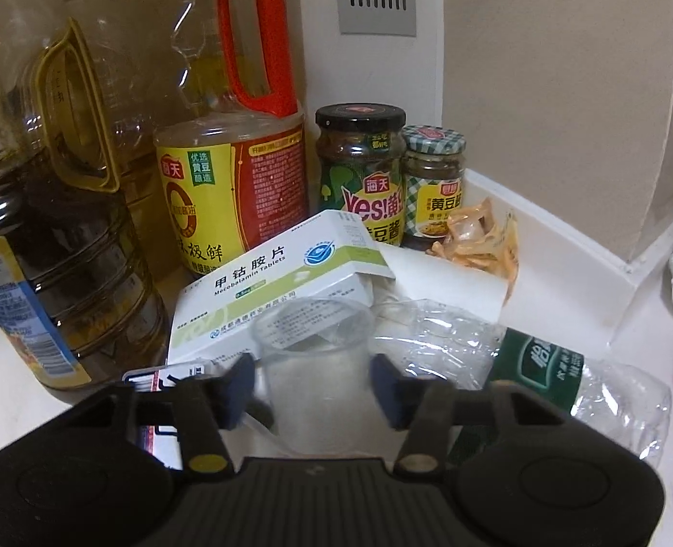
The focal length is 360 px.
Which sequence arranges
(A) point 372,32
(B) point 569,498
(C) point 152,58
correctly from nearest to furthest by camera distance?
(B) point 569,498 → (C) point 152,58 → (A) point 372,32

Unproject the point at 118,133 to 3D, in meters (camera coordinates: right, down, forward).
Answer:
(-0.155, -0.101, 0.210)

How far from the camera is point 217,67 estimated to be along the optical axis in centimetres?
18.0

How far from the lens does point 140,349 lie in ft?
0.607

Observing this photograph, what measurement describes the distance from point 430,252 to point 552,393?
0.423 ft

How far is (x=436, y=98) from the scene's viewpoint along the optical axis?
1.030ft

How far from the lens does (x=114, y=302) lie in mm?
165

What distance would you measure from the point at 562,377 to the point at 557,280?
0.362 ft

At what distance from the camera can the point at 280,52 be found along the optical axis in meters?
0.189

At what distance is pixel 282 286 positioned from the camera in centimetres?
19.1

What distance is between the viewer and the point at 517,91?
9.33 inches

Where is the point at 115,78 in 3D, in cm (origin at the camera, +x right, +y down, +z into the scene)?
(-15.4, -13.9, 19.2)

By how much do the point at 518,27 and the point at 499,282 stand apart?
0.661 ft

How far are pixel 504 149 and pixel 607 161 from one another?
0.101 meters

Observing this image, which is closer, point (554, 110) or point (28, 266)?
point (28, 266)

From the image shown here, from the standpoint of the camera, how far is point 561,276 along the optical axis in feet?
0.790

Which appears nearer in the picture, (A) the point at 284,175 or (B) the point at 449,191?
(A) the point at 284,175

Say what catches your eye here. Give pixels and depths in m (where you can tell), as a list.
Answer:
- crushed water bottle (613, 387)
- tipped paper cup (445, 276): 0.220 m
- clear plastic cup (313, 349)
- yellow wrapper (477, 242): 0.224 m
